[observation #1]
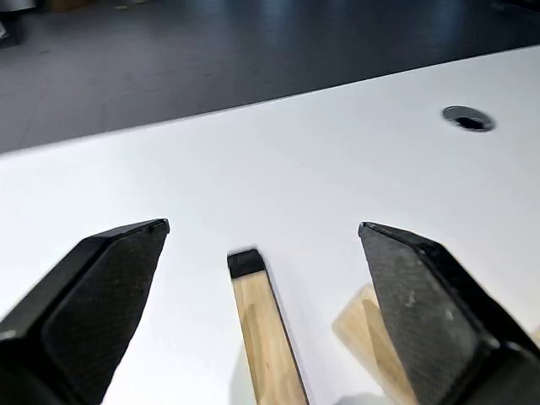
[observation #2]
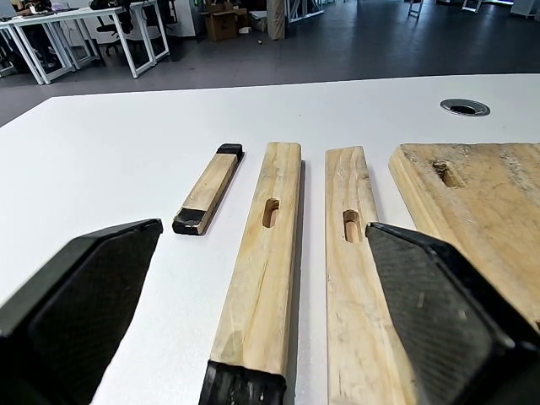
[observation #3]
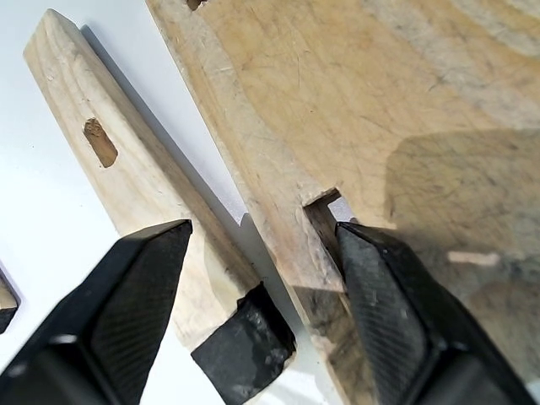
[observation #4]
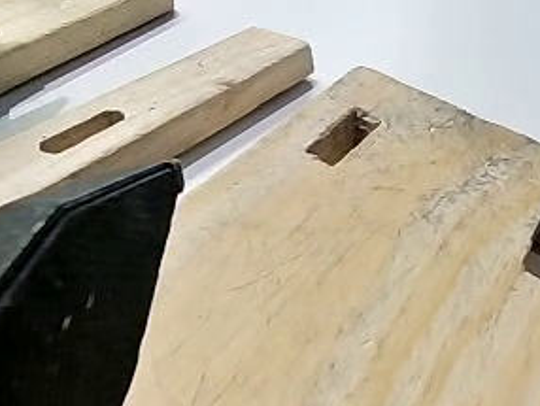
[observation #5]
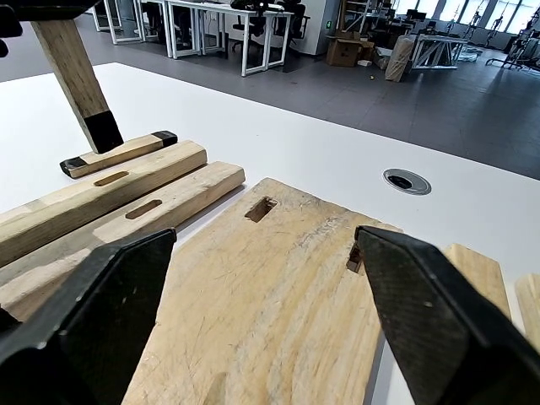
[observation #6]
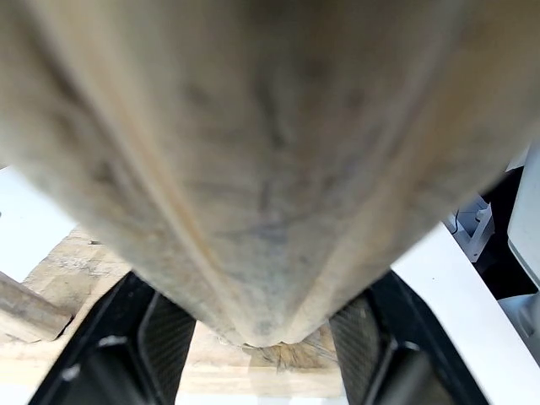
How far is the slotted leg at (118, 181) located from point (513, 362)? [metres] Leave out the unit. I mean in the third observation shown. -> 0.168
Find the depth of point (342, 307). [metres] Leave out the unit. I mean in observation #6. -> 0.071
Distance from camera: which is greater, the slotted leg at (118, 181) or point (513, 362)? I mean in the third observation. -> slotted leg at (118, 181)
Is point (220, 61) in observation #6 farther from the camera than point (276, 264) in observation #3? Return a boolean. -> False
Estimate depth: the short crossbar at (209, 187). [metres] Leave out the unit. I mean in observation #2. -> 0.228
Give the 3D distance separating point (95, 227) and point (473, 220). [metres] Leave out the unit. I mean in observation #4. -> 0.141
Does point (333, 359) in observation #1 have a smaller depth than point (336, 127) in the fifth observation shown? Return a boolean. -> True
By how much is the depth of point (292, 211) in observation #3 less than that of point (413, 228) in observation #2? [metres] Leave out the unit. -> 0.100
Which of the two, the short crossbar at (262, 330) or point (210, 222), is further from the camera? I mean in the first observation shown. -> point (210, 222)
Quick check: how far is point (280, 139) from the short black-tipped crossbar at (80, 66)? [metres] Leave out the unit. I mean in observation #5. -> 0.261
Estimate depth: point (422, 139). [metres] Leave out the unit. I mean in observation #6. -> 0.038
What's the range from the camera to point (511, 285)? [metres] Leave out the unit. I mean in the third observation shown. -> 0.083
